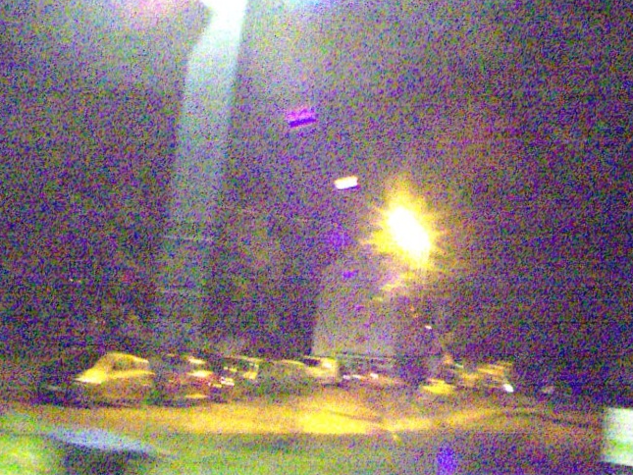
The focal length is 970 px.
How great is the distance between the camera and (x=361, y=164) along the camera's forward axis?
380cm

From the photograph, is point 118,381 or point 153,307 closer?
point 118,381

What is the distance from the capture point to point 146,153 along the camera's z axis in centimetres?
3923

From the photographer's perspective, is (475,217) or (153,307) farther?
(153,307)

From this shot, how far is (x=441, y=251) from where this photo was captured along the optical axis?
1821 inches

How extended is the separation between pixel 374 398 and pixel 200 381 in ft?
31.6

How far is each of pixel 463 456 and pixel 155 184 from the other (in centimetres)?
2609

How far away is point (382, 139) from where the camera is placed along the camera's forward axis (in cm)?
388

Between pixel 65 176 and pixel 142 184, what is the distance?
6.30 metres

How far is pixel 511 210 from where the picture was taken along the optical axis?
3667 cm

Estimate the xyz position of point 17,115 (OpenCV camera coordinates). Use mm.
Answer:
(-8606, -3299, 29534)

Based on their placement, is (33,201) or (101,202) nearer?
(33,201)

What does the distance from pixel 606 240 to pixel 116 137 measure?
2045 centimetres

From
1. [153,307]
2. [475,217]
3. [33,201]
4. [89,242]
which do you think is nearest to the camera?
[33,201]

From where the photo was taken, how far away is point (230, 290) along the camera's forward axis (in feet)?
178

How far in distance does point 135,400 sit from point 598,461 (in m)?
14.1

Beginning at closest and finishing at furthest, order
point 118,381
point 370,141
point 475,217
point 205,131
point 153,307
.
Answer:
point 370,141 < point 205,131 < point 118,381 < point 475,217 < point 153,307

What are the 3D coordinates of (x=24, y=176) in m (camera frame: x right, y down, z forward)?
(-8.03, -1.53, 27.86)

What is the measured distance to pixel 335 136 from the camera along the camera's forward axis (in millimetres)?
3784

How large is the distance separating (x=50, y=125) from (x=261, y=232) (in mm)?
21223

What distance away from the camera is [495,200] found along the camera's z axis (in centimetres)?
3819

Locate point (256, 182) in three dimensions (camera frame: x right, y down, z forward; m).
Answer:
(-3.45, -3.03, 58.75)

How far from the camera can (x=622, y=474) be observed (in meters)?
15.7
